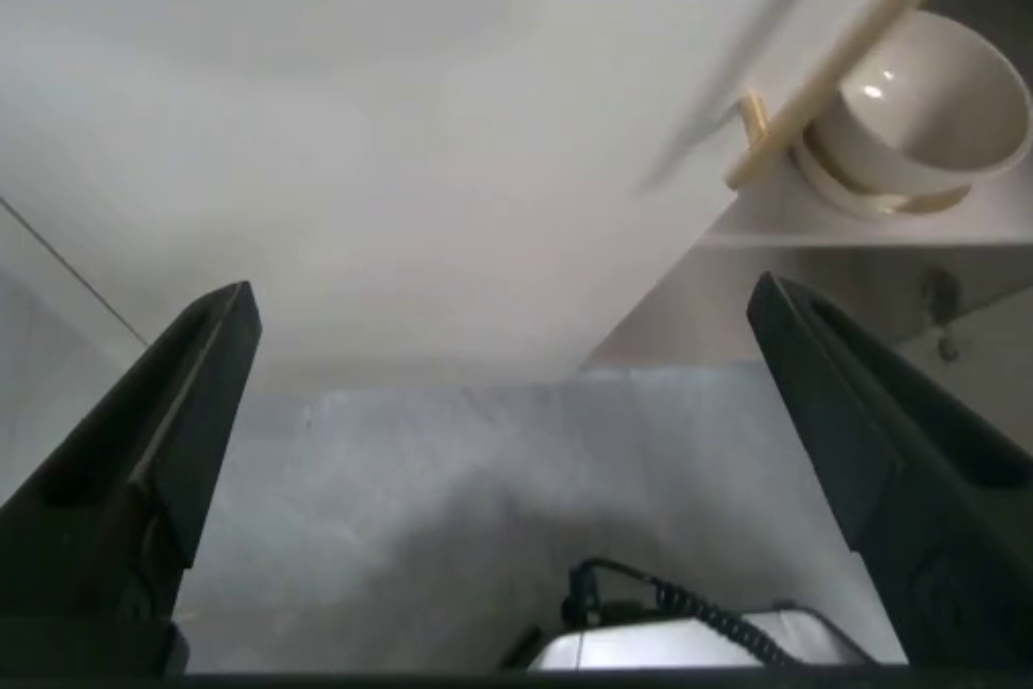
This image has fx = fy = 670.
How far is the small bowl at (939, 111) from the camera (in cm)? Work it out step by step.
Physical size ≈ 14.4 cm
Edges: (864, 186), (1000, 51)
Apparent size = √((1000 - 864)² + (186 - 51)²) = 192 px
Depth = focal length · physical size / apparent size = 670 · 14.4 / 192 = 50.2 cm
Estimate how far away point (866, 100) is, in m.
0.53
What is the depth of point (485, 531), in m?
0.78
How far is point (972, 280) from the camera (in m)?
0.65
